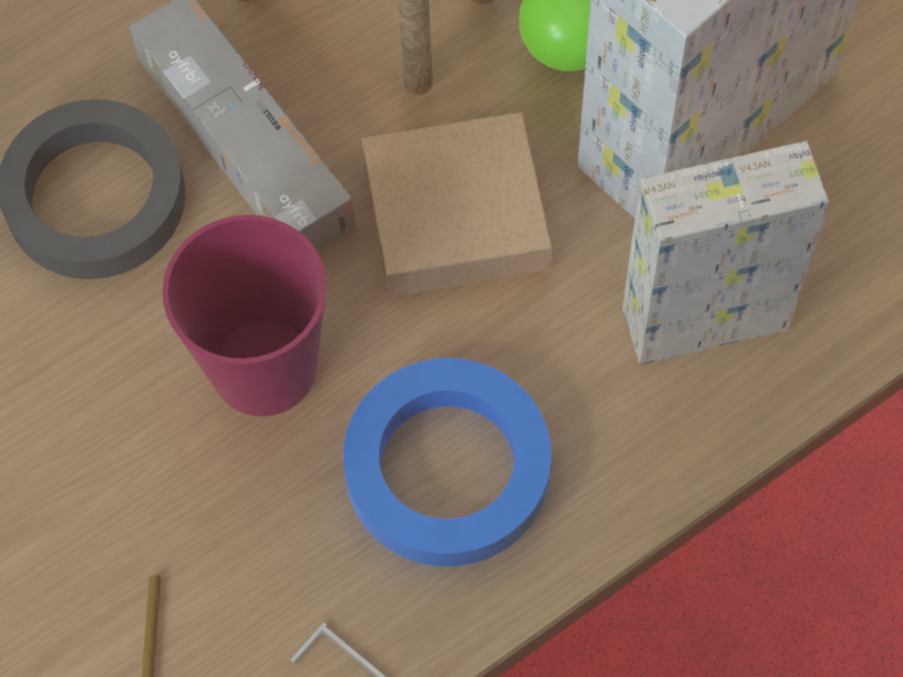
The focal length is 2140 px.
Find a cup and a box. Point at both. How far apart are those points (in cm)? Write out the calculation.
Cup: at (249, 309), depth ≈ 123.1 cm
Box: at (241, 122), depth ≈ 125.7 cm
Offset across the image ≈ 11.1 cm
Depth offset = 125.7 - 123.1 = 2.6 cm
Straight-line distance = √(offset across the image² + depth offset²) = √(11.1² + 2.6²) = 11.4 cm
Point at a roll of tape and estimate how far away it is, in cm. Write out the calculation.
Location: (424, 395)
Opposite edges: (447, 358), (447, 566)
Size in pixels = 566 - 358 = 208 px
Actual size ≈ 11.9 cm
Distance = focal length · actual size / size in pixels = 2140 · 11.9 / 208 = 122.4 cm
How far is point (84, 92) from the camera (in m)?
1.311
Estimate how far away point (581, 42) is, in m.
1.269
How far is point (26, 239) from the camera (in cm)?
124.5
